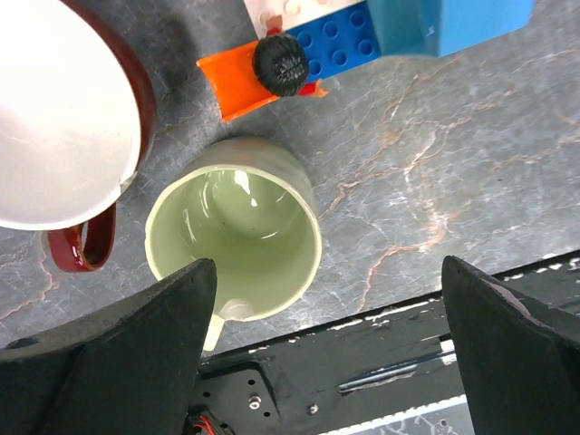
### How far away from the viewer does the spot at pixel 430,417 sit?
36.4cm

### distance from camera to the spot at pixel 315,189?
28.0cm

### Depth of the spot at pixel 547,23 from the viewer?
23.4cm

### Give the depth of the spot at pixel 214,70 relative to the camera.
20.3cm

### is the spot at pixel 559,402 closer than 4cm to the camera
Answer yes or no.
No

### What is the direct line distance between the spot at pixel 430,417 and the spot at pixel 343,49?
34.0cm

